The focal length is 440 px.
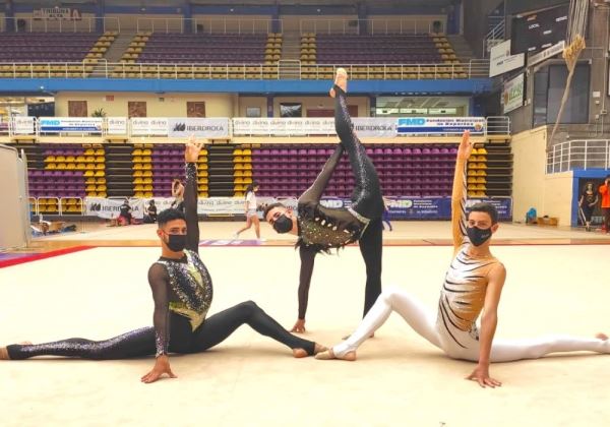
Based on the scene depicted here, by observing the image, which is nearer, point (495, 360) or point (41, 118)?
point (495, 360)

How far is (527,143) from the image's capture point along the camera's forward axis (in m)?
18.4

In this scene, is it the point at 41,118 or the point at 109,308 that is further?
the point at 41,118

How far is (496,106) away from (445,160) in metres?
5.41

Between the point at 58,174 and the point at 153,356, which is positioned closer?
the point at 153,356

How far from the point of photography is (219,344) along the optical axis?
11.3ft

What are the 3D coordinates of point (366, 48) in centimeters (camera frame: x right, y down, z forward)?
(366, -983, 2614)

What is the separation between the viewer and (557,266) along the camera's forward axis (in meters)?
7.10

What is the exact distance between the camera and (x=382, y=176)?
20.2 m

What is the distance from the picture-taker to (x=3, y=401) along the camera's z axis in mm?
2418

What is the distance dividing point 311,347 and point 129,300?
8.94ft

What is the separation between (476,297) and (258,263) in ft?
17.7

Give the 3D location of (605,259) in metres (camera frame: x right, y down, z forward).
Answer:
(5.33, 0.82, 7.80)

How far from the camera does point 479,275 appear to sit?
264cm

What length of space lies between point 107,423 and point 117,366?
2.76 feet

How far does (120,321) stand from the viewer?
4094 millimetres

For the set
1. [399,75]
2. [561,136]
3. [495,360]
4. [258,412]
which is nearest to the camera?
[258,412]

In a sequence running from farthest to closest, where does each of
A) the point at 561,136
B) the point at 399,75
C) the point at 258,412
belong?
the point at 399,75 → the point at 561,136 → the point at 258,412

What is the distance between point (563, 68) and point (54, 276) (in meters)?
18.5

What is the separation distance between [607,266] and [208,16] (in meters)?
28.1

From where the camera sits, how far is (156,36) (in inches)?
1070

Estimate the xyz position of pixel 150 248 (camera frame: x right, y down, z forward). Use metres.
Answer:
(-3.45, 0.79, 9.84)

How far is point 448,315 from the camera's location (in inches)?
111
